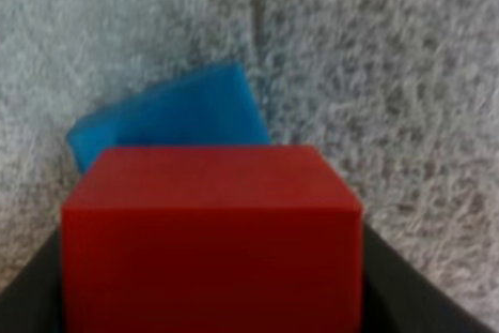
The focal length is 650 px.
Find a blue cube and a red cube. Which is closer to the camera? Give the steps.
Blue cube: at (170, 114), depth ≈ 13.0 cm
Red cube: at (213, 238), depth ≈ 8.2 cm
Compare the depths: 8.2 < 13.0
Closer to the camera: red cube
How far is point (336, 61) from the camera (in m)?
0.168
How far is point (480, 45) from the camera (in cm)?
17.0
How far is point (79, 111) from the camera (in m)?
0.165
